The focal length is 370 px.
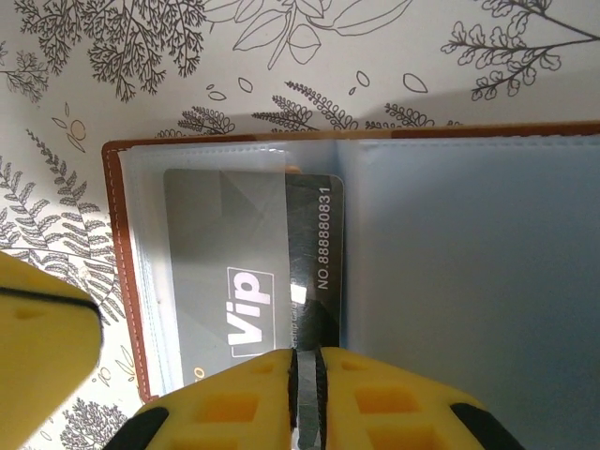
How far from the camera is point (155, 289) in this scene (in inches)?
4.98

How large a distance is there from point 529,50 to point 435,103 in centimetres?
2.2

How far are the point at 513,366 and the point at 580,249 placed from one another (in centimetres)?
3.0

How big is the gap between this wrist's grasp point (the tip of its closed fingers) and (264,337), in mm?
20

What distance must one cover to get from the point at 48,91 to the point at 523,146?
15.7cm

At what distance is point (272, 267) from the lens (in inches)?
4.06

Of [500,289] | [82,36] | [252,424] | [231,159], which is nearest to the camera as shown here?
[252,424]

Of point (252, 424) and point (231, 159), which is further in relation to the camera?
point (231, 159)

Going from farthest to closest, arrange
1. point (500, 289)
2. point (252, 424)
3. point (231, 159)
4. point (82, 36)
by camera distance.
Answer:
point (82, 36) → point (231, 159) → point (500, 289) → point (252, 424)

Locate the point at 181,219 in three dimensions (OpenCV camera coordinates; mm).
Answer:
(-38, -2, 114)

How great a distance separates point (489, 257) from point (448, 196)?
16mm

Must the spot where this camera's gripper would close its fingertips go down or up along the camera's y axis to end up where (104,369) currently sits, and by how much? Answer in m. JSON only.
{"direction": "down", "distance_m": 0.029}

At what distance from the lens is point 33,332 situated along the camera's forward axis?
70 mm

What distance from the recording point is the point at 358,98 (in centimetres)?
9.6

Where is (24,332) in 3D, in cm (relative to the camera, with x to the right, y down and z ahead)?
(-5.3, 2.1, 6.9)

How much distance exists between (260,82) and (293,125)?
0.052ft

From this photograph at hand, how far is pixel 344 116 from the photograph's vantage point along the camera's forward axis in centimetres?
9.9

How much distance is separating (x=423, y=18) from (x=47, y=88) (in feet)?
0.438

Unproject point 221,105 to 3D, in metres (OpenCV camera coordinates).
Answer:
(-0.025, -0.036, 0.111)

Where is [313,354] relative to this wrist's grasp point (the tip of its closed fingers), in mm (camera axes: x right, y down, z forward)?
(2, 1, 9)

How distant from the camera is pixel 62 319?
0.077 m

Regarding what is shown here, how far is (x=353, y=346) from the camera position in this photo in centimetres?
9.9

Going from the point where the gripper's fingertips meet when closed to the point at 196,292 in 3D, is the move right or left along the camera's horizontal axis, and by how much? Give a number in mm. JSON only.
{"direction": "left", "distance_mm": 35}

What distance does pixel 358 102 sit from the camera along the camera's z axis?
0.317 ft

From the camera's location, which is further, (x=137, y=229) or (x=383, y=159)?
(x=137, y=229)

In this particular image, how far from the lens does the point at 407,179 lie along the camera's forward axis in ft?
0.273
